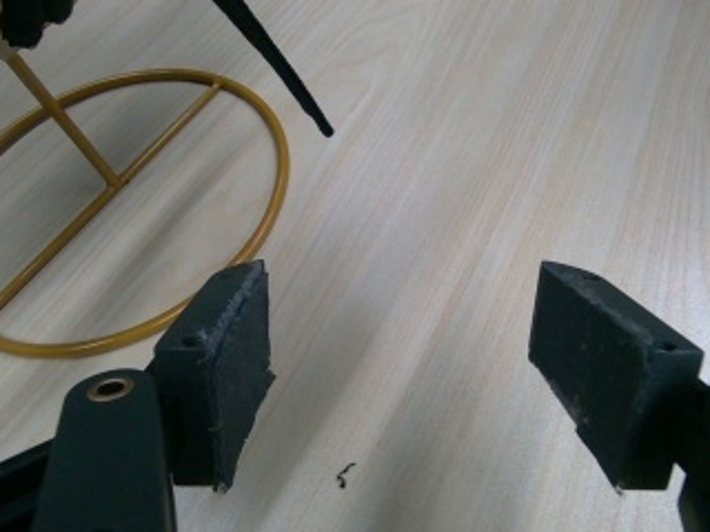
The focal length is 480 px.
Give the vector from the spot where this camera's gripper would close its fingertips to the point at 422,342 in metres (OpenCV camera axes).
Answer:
(0.013, 0.019, 0.053)

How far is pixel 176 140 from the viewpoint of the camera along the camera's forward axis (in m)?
0.231

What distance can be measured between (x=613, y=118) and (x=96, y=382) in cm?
22.0

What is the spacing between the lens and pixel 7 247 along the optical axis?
21.0 centimetres

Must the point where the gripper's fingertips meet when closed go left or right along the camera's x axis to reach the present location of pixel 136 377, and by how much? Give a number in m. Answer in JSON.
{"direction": "left", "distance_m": 0.043}

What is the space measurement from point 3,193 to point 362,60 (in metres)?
0.185

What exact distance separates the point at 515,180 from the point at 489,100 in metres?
0.049

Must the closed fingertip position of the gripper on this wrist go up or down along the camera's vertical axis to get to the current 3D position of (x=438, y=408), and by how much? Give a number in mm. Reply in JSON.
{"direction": "down", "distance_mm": 39}

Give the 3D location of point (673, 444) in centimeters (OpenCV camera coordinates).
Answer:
(4.6, 2.6, 6.9)

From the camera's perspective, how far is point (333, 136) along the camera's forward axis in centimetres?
22.2

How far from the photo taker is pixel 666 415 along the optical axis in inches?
2.71

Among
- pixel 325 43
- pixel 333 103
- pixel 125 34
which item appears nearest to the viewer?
pixel 333 103

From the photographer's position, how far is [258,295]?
3.79 inches

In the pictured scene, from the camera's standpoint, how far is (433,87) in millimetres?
231

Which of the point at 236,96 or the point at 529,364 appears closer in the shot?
the point at 529,364

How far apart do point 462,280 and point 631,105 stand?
118 mm

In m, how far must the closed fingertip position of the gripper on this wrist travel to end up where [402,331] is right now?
0.059

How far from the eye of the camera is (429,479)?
0.145m

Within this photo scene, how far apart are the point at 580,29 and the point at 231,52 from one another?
0.598 feet

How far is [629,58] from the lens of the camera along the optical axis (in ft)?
0.744

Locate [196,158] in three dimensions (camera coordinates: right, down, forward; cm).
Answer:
(-7.4, -5.0, 22.4)

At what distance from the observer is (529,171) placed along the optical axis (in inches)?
7.83

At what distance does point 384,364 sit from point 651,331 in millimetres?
102

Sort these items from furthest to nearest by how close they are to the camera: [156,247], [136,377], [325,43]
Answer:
[325,43] > [156,247] > [136,377]

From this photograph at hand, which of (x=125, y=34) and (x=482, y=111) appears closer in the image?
(x=482, y=111)

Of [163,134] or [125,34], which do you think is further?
[125,34]

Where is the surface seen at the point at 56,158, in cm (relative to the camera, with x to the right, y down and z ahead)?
(-14.5, -5.2, 23.5)
